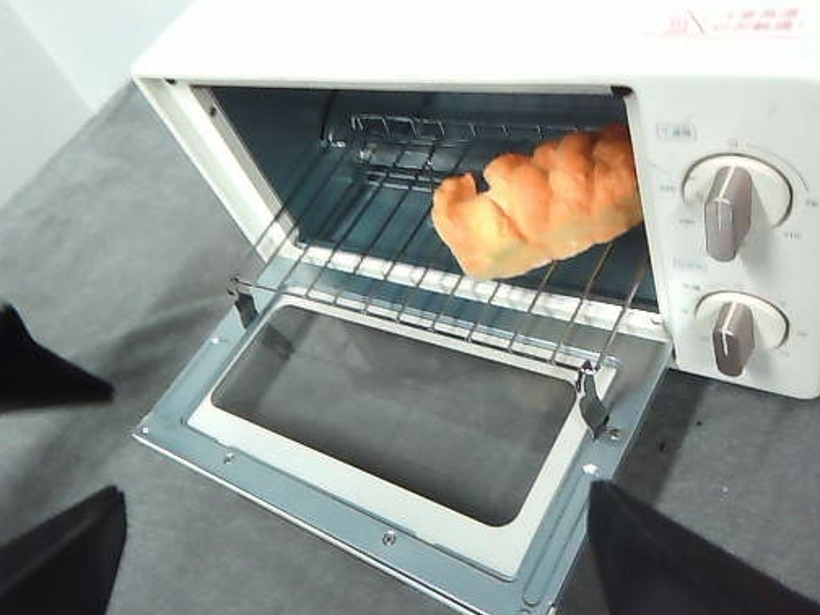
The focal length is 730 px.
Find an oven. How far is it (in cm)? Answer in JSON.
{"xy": [425, 414], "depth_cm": 44.9}
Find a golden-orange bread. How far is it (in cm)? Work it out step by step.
Location: (565, 199)
Edges: (523, 155), (558, 260)
Span in the image = √((558 - 523)² + (260 - 155)²) = 111 px
True span ≈ 5.4 cm
Distance from the camera = focal length · true span / span in the image = 730 · 5.4 / 111 = 35.5 cm
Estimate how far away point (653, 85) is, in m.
0.249
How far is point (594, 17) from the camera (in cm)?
27.7
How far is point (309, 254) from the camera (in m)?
0.514
